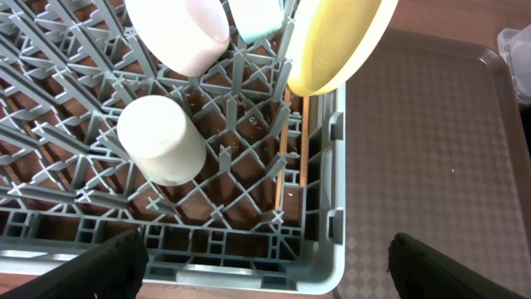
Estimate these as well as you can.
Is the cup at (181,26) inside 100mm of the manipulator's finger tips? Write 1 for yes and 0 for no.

0

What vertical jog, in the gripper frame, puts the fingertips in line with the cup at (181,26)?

66mm up

